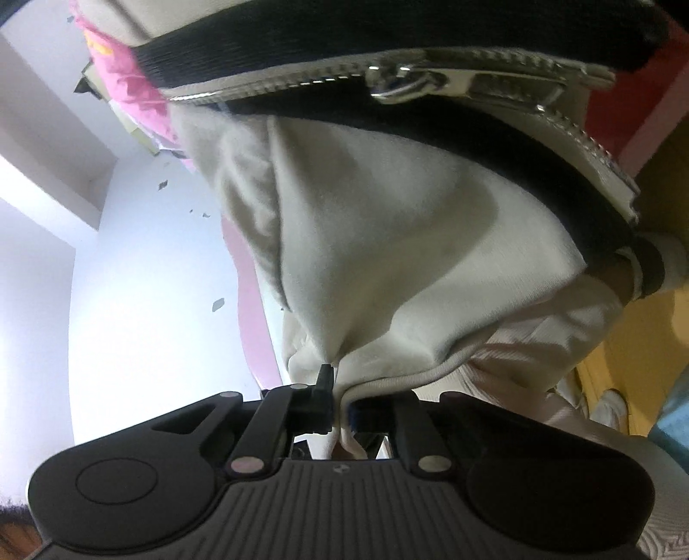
Prompt: What's the depth of pixel (x=112, y=290) in this frame? Measure in m. Roughly is fine. Just the number.
Response: 1.8

Prompt: What's the depth of pixel (x=106, y=290) in this frame? Measure in m. Roughly is fine. Just the number.
Response: 1.8

Prompt: What's the depth of pixel (x=359, y=418) in this frame? Measure in m. Roughly is fine. Just the number.
Response: 0.1

Prompt: What's the depth of pixel (x=178, y=377) in this frame? Measure in m. Roughly is fine. Just the number.
Response: 1.5

Prompt: What's the depth of pixel (x=83, y=412) in this frame? Measure in m. Roughly is fine. Just the number.
Response: 1.5

Prompt: What is the distance between pixel (x=178, y=377) and pixel (x=83, y=412), measured point to point? Measure in m. Roughly is fine. Just the number.
Response: 1.0

